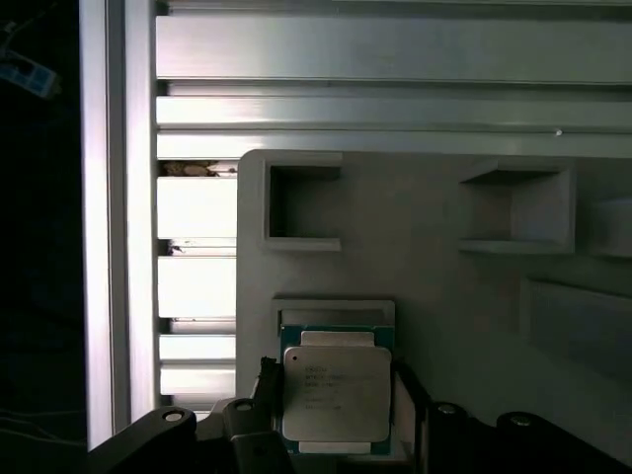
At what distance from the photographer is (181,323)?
200mm

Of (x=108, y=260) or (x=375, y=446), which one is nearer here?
(x=375, y=446)

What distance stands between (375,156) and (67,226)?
1.06 m

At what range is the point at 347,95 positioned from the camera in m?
0.20

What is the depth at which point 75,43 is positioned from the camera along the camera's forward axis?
1.00m

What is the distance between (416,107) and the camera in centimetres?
19.6

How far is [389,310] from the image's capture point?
7.08 inches

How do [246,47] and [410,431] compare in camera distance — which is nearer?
[410,431]

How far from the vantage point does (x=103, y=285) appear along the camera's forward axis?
19.5cm

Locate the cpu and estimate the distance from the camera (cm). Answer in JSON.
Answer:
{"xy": [336, 394], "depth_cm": 15.0}

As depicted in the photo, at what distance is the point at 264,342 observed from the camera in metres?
0.19

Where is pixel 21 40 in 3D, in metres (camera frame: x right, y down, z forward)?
(-0.751, -0.522, 0.995)

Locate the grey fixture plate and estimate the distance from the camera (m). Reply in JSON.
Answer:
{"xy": [444, 297], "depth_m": 0.192}

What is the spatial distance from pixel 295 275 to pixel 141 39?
13.9 cm

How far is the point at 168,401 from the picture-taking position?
0.20 m

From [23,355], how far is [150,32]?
3.788 ft

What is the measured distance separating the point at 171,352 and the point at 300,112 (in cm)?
13.8

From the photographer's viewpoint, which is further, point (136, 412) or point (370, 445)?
point (136, 412)

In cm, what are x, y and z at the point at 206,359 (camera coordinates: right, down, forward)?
(-5.5, 5.9, 19.9)
